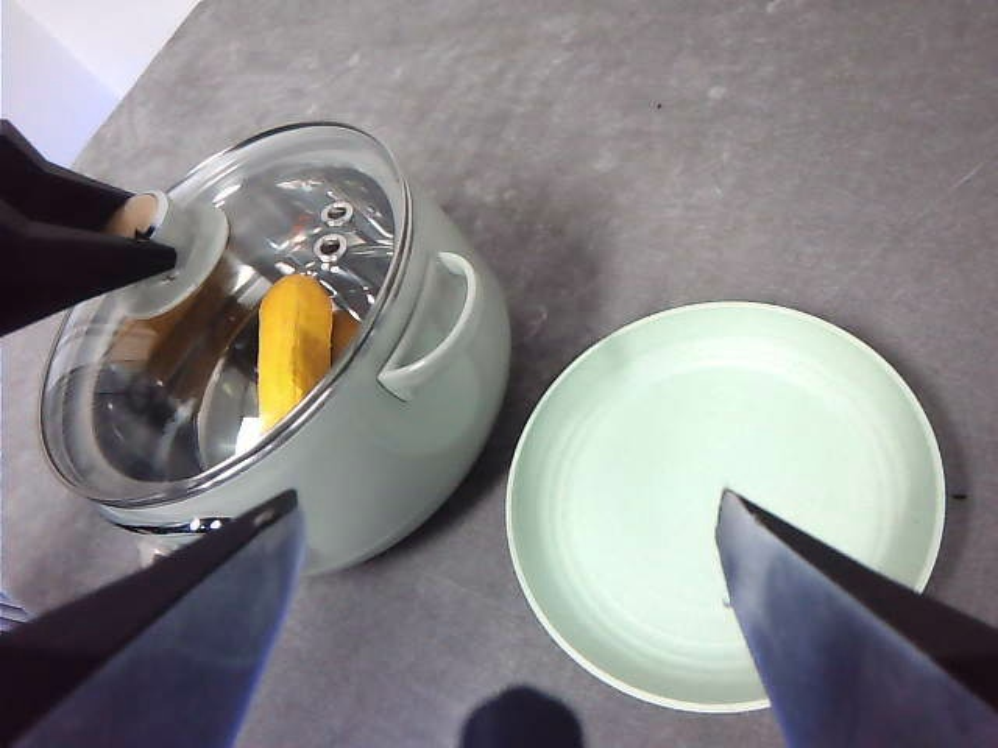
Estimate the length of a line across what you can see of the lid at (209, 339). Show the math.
Physical span ≈ 23.5 cm
Edges: (82, 493), (374, 140)
Span in pixels = √((374 − 82)² + (493 − 140)²) = 458 px
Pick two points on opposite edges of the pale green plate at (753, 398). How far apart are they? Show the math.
Physical span ≈ 19.8 cm
Edges: (545, 625), (891, 367)
Span in pixels = √((891 − 545)² + (625 − 367)²) = 432 px
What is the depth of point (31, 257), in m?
0.279
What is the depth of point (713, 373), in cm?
37.7
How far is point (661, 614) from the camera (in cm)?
33.0
